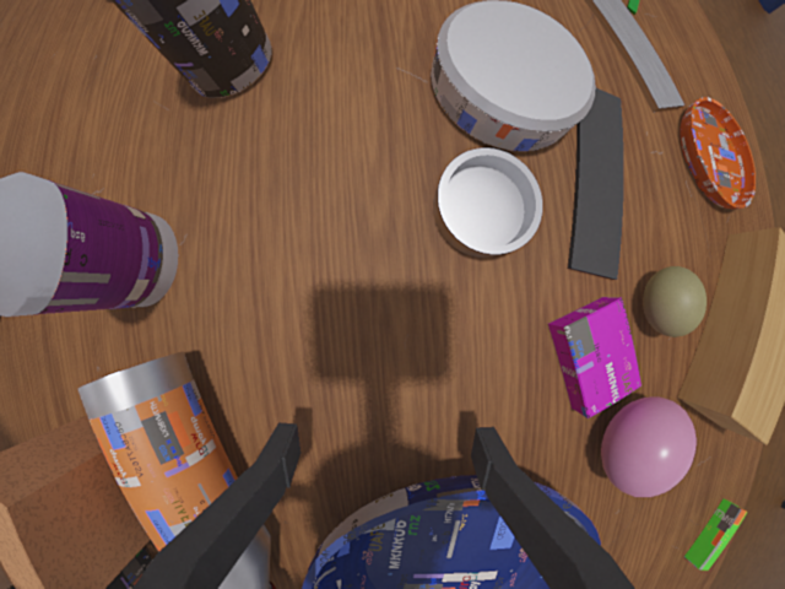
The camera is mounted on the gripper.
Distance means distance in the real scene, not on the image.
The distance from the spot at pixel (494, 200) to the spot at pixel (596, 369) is 9.9 centimeters.
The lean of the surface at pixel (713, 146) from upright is 90°.
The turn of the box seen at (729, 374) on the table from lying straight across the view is 62°.
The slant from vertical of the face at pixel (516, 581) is 61°.
